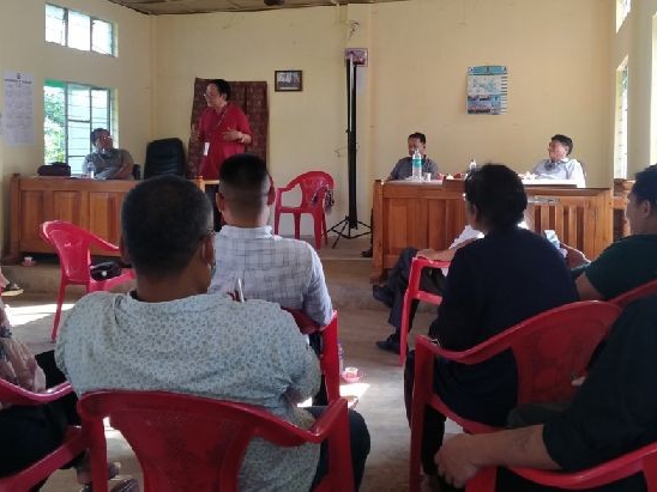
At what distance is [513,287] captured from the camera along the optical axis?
2.23m

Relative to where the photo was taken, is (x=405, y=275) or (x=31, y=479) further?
(x=405, y=275)

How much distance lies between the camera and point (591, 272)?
252 cm

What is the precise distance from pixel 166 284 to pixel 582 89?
796 cm

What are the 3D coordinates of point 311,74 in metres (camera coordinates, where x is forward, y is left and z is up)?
(9.36, 0.20, 1.95)

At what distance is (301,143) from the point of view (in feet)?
31.2

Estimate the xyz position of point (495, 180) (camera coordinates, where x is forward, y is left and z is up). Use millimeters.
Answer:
(2489, -505, 199)

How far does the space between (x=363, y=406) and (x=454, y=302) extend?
1382 mm

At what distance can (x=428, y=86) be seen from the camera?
9.08 meters

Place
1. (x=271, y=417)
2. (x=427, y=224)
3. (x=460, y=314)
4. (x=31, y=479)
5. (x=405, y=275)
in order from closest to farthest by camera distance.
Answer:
(x=271, y=417), (x=31, y=479), (x=460, y=314), (x=405, y=275), (x=427, y=224)

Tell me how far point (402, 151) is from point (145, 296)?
7.89 meters

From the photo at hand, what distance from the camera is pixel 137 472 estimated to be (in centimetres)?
273

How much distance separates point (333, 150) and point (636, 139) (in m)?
3.87

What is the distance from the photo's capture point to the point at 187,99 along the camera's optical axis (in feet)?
32.3

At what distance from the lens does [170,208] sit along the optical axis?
1489mm

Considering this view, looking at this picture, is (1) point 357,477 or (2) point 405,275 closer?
(1) point 357,477

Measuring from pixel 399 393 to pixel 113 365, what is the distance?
245cm

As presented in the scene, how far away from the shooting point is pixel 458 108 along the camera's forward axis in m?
9.03

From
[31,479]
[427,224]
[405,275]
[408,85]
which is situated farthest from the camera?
[408,85]

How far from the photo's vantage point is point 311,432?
5.02 ft

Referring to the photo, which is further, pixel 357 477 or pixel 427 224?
pixel 427 224

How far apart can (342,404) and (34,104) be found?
6774mm

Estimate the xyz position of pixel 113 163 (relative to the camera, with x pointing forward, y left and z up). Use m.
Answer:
(7.75, 2.04, 0.78)
